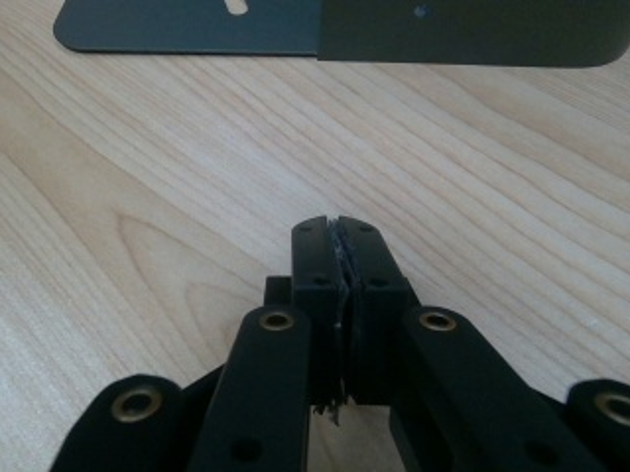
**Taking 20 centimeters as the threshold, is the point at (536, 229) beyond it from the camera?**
no

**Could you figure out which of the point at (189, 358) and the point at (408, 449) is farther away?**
the point at (189, 358)

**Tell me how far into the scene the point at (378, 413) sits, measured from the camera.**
9.4 centimeters

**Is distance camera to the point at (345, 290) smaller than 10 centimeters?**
yes

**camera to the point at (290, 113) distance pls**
14.3 centimeters

